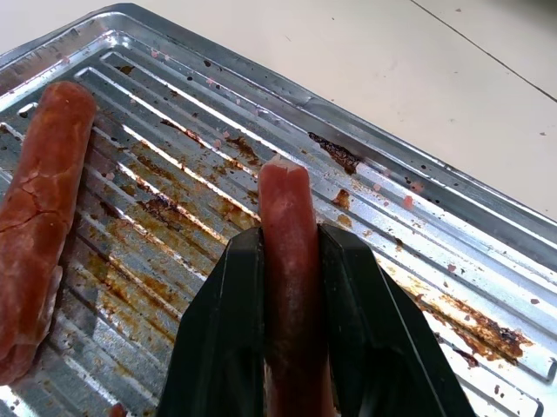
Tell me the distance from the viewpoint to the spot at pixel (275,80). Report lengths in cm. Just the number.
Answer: 14.5
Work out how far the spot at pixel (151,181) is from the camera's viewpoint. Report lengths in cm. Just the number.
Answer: 12.5
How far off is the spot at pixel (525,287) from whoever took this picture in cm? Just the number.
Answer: 10.8
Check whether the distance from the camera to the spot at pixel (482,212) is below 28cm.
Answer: Yep.
